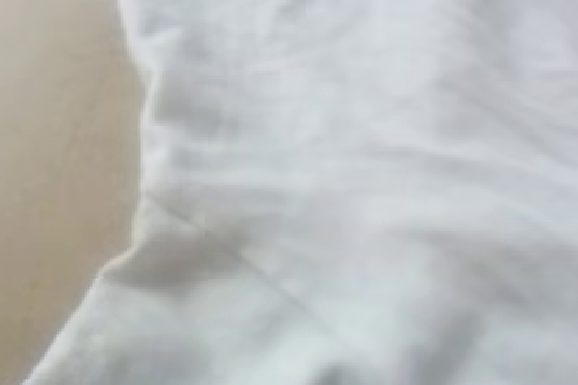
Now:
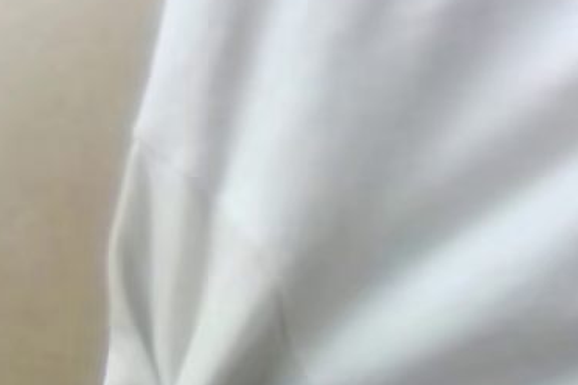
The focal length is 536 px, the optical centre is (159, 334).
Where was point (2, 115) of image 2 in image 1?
out of view
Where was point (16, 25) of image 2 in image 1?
out of view
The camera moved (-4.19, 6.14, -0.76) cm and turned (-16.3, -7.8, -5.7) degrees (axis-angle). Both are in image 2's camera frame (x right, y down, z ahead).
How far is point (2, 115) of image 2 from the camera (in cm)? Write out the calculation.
Same point in image 1: out of view, so can't triangulate
Depth by eye: about 15.1 cm
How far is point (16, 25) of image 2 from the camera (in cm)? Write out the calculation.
Same point in image 1: out of view, so can't triangulate
Depth by eye: about 14.6 cm
